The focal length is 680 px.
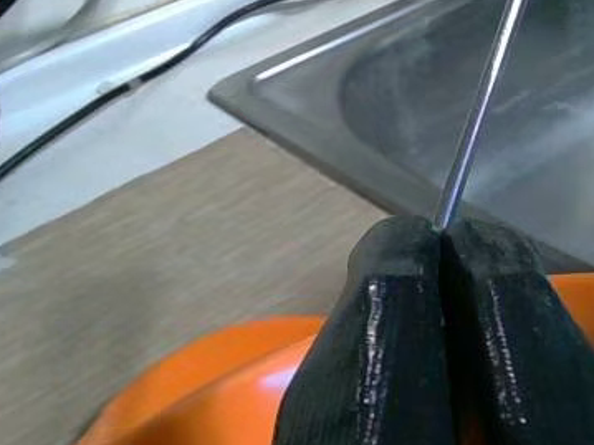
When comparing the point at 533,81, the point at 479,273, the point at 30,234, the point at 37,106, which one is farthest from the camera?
the point at 533,81

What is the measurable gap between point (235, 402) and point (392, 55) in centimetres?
35.6

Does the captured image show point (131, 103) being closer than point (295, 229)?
No

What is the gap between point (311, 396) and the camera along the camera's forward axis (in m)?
0.066

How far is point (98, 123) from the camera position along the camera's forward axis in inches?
17.66

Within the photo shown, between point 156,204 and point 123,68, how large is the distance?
157 mm

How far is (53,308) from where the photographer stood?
1.034ft

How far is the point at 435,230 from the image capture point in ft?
0.307

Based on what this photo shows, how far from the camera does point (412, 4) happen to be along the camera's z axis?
504 mm

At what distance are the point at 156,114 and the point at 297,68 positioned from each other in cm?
9.7

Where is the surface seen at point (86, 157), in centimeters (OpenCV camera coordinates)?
(-12.4, -3.9, 41.7)

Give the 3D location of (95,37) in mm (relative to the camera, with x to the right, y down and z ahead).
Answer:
(-137, -128, 474)

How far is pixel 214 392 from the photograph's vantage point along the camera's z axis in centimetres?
17.9

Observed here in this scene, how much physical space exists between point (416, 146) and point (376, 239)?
45.2 centimetres

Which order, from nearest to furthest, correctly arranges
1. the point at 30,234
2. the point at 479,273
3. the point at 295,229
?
the point at 479,273 → the point at 295,229 → the point at 30,234

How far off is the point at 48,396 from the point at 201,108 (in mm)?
219

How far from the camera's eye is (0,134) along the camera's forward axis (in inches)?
17.12

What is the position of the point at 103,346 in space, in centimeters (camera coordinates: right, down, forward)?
(-7.8, 5.1, 29.0)

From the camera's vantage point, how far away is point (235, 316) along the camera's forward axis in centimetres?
28.8

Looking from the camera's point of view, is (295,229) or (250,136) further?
(250,136)

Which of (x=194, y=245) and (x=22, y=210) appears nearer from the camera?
(x=194, y=245)

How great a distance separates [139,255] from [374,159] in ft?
0.424

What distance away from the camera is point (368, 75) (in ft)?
1.524
